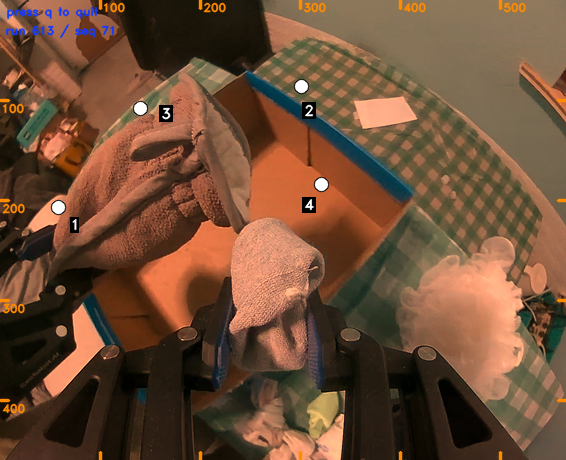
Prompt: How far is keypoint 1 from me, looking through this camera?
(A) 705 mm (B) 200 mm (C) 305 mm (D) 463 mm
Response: (A) 705 mm

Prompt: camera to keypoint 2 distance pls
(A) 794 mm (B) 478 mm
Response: (A) 794 mm

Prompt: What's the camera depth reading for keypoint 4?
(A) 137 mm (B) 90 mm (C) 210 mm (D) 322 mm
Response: (D) 322 mm

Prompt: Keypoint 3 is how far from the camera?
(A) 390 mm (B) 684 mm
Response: (A) 390 mm

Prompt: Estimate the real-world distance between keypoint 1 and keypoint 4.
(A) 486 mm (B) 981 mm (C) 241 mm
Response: (B) 981 mm

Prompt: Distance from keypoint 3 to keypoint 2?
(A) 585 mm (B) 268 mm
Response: (A) 585 mm

